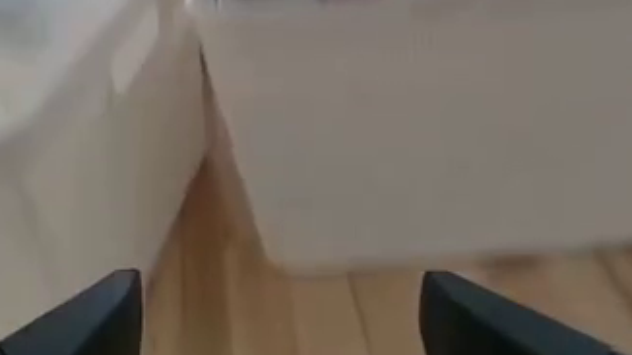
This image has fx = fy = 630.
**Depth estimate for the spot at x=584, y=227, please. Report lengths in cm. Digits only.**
45.2

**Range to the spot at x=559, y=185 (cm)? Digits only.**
41.8

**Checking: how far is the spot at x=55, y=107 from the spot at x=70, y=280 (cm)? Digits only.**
10.5

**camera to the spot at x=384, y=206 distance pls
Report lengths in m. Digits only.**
0.418

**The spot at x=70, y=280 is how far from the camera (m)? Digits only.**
0.339

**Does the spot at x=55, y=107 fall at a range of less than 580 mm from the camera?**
Yes.

